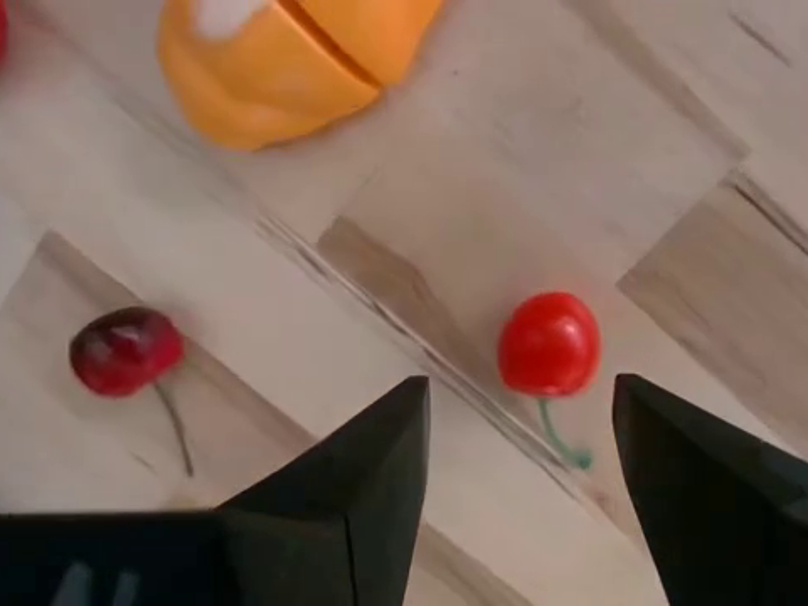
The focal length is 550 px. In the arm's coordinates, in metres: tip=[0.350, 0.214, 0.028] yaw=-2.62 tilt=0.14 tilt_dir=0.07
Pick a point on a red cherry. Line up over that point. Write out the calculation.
Red cherry: pixel (549, 344)
Where the gripper would land: (532, 369)
Gap right in the image ≈ 0.004 m
Gap up in the image ≈ 0.006 m
Image right, in the arm's axes = (cos(yaw), sin(yaw)) = (cos(-2.62), sin(-2.62)) = (-0.867, -0.498)
Image up, in the arm's axes = (-sin(yaw), cos(yaw)) = (0.498, -0.867)
Move = gap right × image right + gap up × image up = 0.004 × (-0.867, -0.498) + 0.006 × (0.498, -0.867) = (0.000, -0.007) m
Target = tip + move = (0.350, 0.214) + (0.000, -0.007) = (0.350, 0.207) m
Distance to move = √(0.000² + (-0.007)²) = 0.007 m
Already lined up (within 0.02 m)? 0.007 < 0.02, so yes
